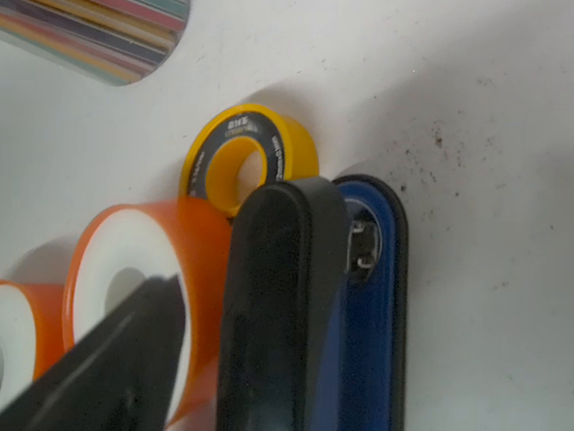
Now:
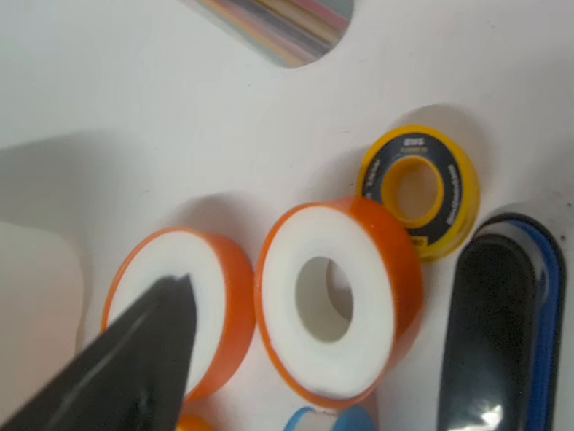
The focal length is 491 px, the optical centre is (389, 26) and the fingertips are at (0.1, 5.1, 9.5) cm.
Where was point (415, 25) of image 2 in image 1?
[250, 9]
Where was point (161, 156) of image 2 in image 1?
out of view
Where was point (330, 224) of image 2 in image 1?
[131, 228]
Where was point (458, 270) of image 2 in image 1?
[235, 234]
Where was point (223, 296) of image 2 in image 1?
[34, 345]
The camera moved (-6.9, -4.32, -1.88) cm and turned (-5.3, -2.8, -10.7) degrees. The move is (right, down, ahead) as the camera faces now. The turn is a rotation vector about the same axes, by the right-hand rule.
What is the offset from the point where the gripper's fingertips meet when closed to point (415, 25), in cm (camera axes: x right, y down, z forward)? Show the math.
Same point in image 1: (250, 9)
Lens distortion: small
Without the rotation = (250, 9) rotated by (5.3, 2.8, 10.7) degrees = (284, -59)
Shift in x = 284 - 415 = -131 px
Pixels from centre = 284 - 389 = -105 px
Depth = (focal length · move right - pixels from centre · move ahead) / shift = (491 · (-6.9) - (-105) · (-1.88)) / (-131) = (-3387.9 - 197.4) / (-131) = -3585.3 / (-131) = 27.4 cm
Right of the camera = (x - centre x) · depth / focal length = (415 - 389) · 27.4 / 491 = 1.5 cm
Down from the camera = (y - centre y) · depth / focal length = (25 - 26) · 27.4 / 491 = -0.1 cm
Offset = (right, down, depth) - fingertips = (1.5, -0.1, 27.4) - (0.1, 5.1, 9.5) = (1.4, -5.2, 17.9) cm
Between the fingers? no
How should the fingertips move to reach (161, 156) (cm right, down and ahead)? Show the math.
Same point in image 1: out of view, so can't triangulate
Depth ≈ 29.5 cm
Right of the camera ≈ -13.7 cm
Down from the camera ≈ 7.3 cm
Offset = (right, down, depth) - fingertips = (-13.7, 7.3, 29.5) - (0.1, 5.1, 9.5) = (-13.8, 2.2, 20.0) cm
Between the fingers? no
